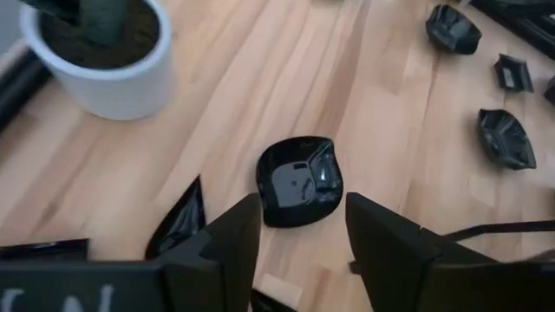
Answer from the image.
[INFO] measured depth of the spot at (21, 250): 0.203 m
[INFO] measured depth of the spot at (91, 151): 0.246 m
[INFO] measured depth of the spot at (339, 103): 0.343 m
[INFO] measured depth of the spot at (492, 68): 0.461 m
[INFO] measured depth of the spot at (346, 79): 0.358 m
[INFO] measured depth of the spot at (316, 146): 0.286 m
